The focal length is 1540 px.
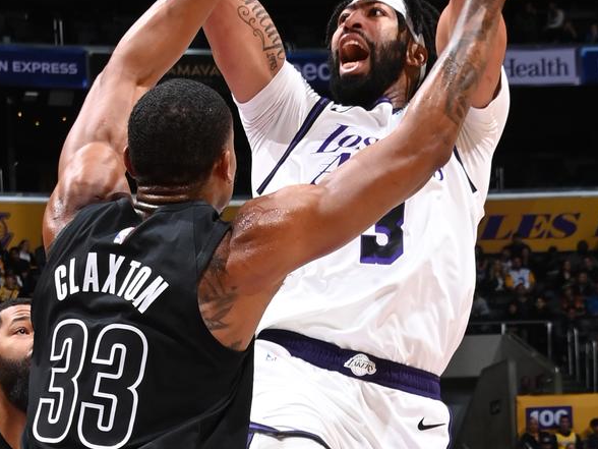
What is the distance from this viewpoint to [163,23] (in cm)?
436

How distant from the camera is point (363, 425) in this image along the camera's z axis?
17.1 feet

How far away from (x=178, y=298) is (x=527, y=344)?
23.7 m

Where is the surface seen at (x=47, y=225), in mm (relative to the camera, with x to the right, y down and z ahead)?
(-661, 3, 4035)

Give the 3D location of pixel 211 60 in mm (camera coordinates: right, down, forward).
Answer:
(-1701, -3166, 29623)

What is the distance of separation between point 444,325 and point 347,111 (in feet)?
3.16

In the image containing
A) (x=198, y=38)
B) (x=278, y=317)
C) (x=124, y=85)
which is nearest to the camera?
(x=124, y=85)

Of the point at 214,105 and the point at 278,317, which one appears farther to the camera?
the point at 278,317

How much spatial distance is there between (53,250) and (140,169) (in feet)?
1.00

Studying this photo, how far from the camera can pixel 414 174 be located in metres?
3.58

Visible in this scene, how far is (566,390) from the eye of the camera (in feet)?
86.2

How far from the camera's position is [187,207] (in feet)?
12.0

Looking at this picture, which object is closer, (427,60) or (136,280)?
(136,280)

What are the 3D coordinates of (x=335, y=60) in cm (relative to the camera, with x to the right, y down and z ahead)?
(14, -64, 596)

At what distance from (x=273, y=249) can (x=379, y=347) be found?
70.7 inches

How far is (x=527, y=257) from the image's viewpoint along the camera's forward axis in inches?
1127

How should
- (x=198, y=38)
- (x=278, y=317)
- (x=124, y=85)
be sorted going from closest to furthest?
(x=124, y=85), (x=278, y=317), (x=198, y=38)

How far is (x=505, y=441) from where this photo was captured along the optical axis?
81.7 ft

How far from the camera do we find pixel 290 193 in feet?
11.8

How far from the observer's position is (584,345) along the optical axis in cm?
2649

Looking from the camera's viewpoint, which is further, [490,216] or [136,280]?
[490,216]

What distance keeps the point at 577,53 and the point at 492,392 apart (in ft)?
26.8

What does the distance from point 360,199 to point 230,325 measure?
16.5 inches
